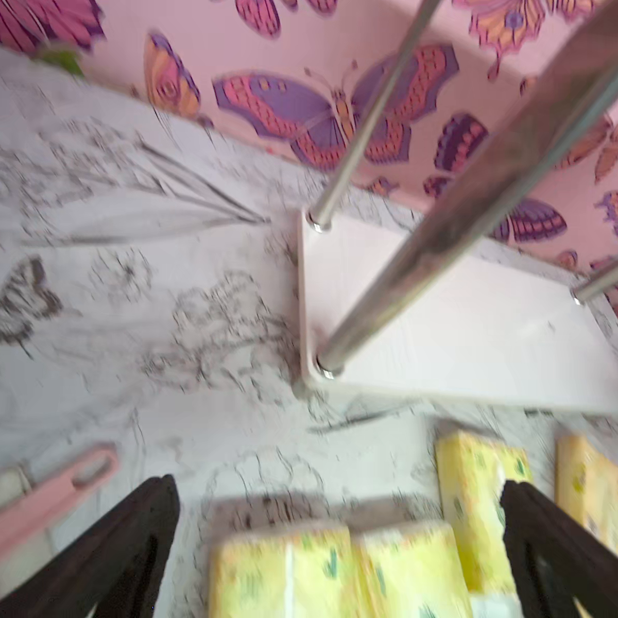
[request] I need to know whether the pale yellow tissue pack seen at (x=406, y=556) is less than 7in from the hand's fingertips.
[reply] no
